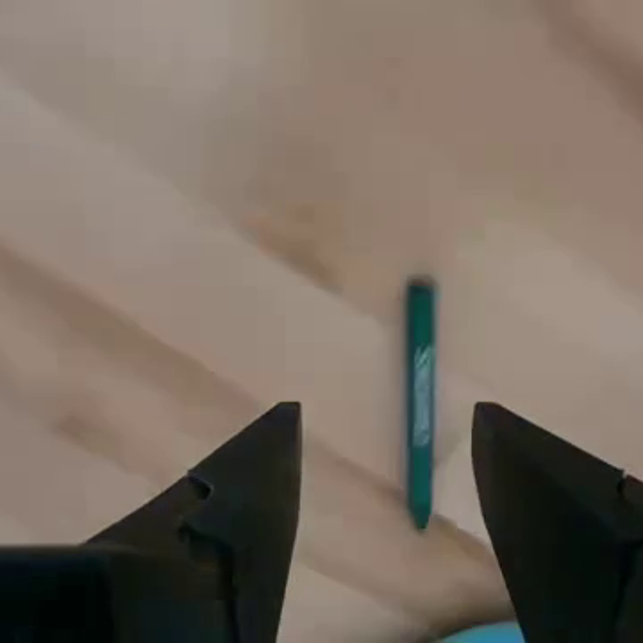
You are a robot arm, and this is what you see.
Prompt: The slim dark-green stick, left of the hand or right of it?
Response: Looks like right.

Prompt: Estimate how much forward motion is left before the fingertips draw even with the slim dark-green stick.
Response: 6.0 cm.

